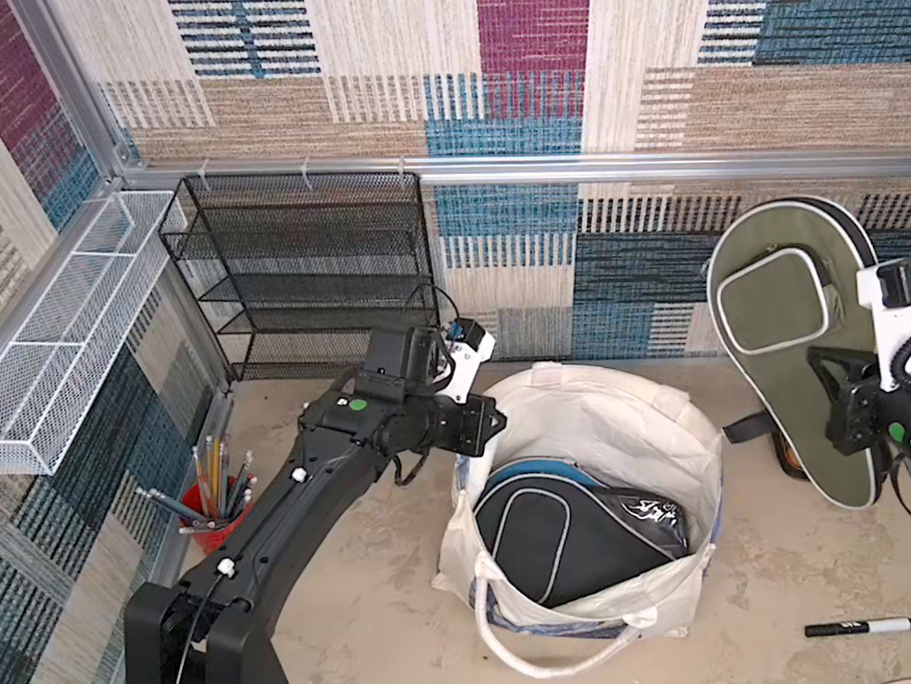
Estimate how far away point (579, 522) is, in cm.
87.6
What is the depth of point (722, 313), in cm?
67.8
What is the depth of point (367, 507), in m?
1.05
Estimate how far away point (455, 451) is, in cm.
75.8
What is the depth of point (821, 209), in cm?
54.2
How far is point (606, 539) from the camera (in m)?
0.87
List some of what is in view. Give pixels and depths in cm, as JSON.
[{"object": "black wire mesh shelf", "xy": [331, 264], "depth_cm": 111.7}]
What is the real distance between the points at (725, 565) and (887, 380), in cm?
53.0
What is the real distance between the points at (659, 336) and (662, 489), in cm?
42.2
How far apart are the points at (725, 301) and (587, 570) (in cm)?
36.7
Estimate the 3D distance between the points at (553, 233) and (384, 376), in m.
0.52
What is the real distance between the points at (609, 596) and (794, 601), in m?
0.35
